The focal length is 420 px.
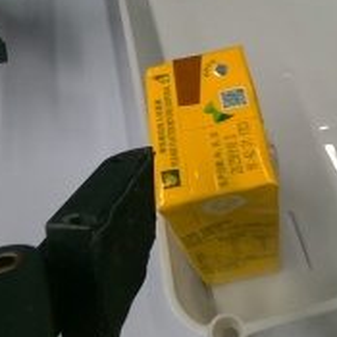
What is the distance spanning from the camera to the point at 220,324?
18.6 centimetres

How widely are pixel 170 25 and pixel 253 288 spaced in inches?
8.27

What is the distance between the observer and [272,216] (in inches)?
6.17

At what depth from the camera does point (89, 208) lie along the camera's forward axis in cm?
7.5

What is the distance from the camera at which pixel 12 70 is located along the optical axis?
0.34 metres

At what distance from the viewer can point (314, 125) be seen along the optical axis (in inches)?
10.30

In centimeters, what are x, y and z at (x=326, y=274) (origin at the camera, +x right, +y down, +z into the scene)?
(8.5, 5.7, 21.7)

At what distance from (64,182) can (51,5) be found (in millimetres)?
173

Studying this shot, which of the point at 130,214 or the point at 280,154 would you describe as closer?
the point at 130,214

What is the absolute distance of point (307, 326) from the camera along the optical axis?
21.0cm

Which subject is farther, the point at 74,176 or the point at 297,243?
the point at 74,176

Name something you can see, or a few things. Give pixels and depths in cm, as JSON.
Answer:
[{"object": "yellow drink carton", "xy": [214, 166], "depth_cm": 14.0}]

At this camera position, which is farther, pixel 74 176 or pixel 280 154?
pixel 74 176

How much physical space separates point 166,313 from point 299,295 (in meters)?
0.07

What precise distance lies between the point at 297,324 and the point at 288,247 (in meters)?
0.04

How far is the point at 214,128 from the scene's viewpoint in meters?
0.15

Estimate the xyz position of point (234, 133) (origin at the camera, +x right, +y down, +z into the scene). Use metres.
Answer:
(0.023, -0.012, 0.144)

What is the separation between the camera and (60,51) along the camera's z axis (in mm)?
340
